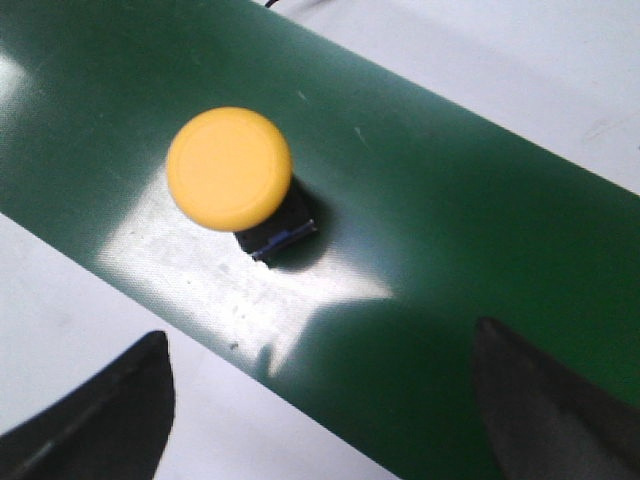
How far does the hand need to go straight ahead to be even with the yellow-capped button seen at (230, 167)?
About 0.049 m.

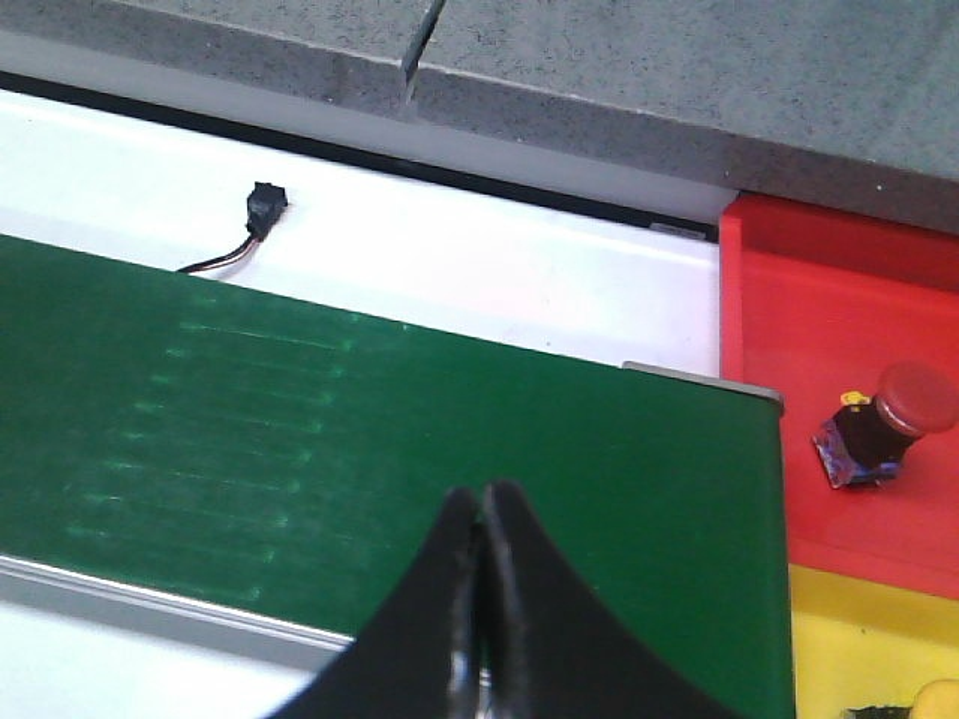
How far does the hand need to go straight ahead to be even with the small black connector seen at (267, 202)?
About 0.384 m.

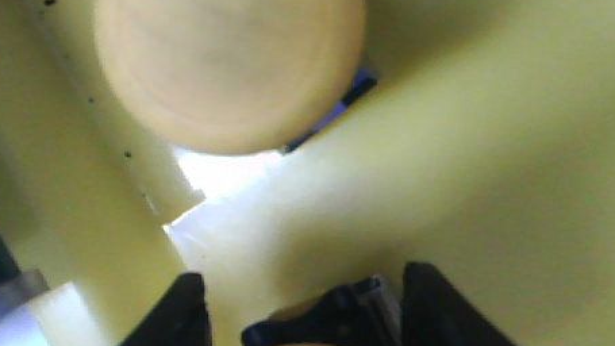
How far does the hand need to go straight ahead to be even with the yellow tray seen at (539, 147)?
About 0.054 m.

